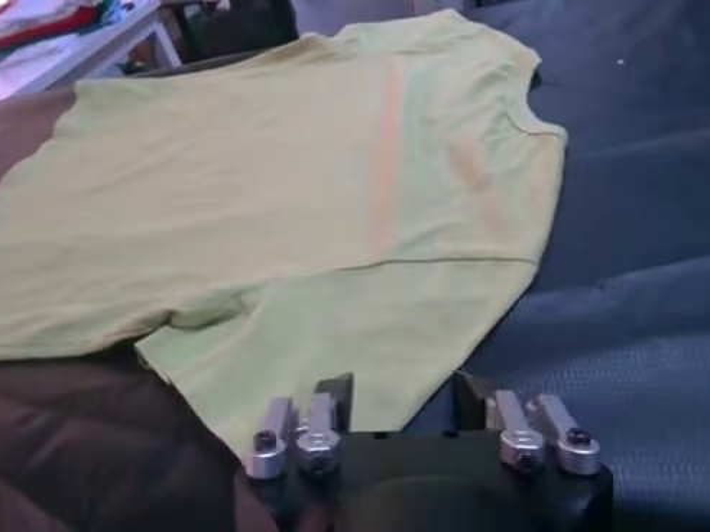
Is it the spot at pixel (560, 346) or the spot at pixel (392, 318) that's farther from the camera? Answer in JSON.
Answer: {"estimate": "spot at pixel (392, 318)"}
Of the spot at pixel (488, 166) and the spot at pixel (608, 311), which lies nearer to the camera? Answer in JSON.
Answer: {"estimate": "spot at pixel (608, 311)"}
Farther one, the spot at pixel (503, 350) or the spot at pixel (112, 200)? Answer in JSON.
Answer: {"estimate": "spot at pixel (112, 200)"}
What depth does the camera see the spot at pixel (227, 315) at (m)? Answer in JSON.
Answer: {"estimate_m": 0.31}
